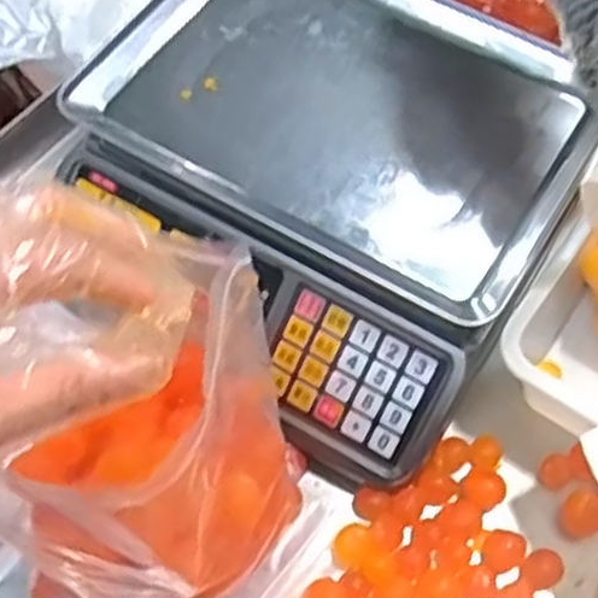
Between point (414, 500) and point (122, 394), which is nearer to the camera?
point (122, 394)

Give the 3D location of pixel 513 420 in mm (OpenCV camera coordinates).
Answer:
(161, 91, 646)

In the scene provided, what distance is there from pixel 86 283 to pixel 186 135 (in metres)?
0.33

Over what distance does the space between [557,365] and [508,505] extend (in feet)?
0.38

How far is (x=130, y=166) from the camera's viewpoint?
64.1cm

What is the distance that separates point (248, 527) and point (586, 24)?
1.100ft

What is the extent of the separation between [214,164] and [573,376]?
31.0 centimetres

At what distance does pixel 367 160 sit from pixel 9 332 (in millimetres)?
368

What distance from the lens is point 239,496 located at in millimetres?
484

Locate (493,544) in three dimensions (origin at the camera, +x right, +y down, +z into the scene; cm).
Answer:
(13.4, 16.9, 58.9)

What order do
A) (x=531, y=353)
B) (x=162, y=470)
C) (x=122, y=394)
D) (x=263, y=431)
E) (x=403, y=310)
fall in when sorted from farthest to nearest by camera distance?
(x=531, y=353) > (x=403, y=310) > (x=263, y=431) > (x=162, y=470) > (x=122, y=394)

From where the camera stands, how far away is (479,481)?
604mm

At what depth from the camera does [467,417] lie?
66.0 cm

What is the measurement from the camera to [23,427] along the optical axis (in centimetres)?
29.5

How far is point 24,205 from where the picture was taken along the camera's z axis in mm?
316

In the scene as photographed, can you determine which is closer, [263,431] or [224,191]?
[263,431]

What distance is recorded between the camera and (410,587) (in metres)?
0.58

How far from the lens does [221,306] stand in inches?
15.45

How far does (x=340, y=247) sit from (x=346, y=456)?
0.14 meters

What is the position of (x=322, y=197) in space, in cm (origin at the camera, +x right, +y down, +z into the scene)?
(1.6, -6.8, 59.2)

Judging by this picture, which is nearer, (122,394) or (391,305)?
(122,394)

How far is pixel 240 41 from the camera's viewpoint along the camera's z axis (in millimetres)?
659

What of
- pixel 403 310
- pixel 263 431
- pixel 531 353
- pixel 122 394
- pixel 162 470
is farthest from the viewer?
pixel 531 353
